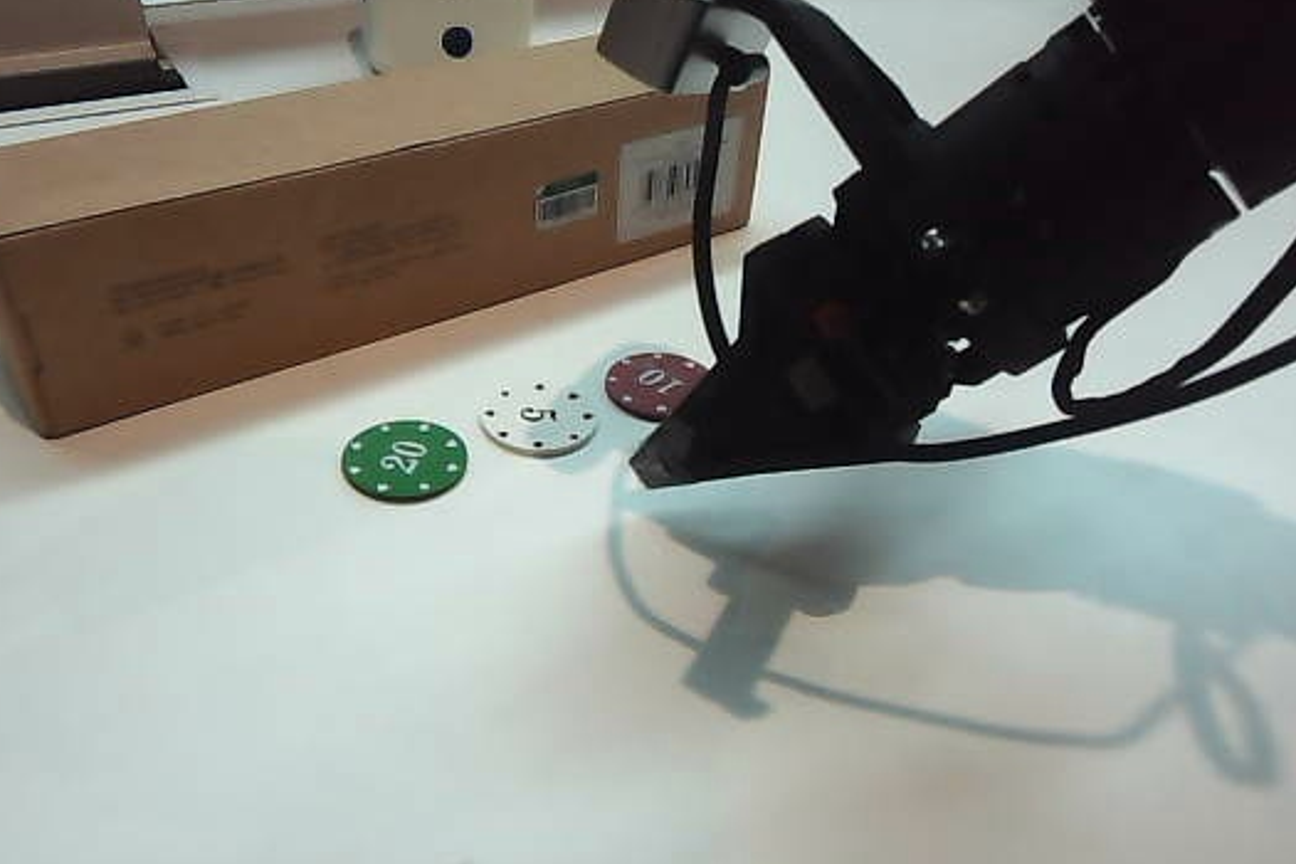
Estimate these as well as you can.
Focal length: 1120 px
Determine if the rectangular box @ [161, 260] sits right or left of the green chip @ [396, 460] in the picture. Left
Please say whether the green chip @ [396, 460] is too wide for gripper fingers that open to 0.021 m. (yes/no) Yes
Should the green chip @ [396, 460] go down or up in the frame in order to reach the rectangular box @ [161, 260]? Up
